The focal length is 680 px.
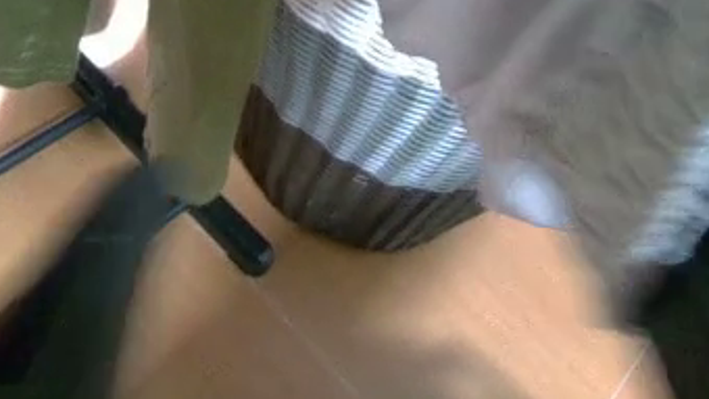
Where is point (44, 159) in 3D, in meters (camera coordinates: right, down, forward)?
(-0.352, -0.046, 0.763)

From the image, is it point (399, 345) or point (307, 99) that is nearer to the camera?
point (307, 99)

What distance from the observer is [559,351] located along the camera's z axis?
872 mm

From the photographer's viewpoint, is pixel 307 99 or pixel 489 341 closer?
pixel 307 99

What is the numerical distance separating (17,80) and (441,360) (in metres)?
0.579

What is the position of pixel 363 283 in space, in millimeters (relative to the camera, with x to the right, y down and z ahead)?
(12, 99, 826)

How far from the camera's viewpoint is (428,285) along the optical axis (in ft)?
2.802

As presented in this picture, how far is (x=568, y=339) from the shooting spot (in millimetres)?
883

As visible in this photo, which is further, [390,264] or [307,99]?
[390,264]

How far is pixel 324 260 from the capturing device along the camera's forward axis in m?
0.823

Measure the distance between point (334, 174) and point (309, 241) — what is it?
5.52 inches

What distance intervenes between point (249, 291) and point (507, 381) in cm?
33.1

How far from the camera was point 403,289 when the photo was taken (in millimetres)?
840

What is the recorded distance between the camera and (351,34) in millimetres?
544

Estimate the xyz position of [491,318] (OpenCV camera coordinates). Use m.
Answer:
(0.172, 0.148, 0.863)

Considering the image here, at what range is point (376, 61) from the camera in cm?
55.8

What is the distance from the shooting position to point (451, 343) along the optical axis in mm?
829

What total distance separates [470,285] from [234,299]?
30.3 cm

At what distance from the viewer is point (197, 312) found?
74.0 cm

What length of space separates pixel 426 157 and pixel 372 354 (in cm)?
25.5

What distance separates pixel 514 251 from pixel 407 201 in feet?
0.810
